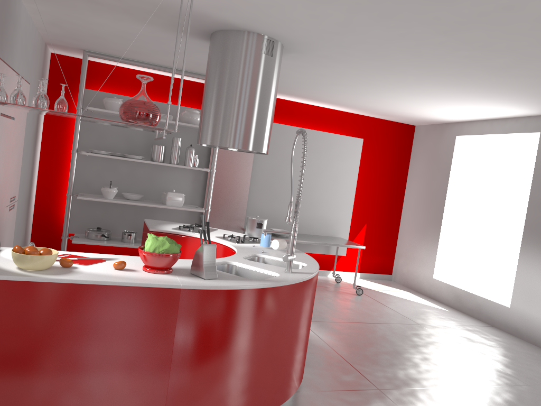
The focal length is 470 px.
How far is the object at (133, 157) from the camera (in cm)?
559.9
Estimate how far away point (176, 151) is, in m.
5.72
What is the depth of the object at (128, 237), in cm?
577.5
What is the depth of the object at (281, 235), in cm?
630.5
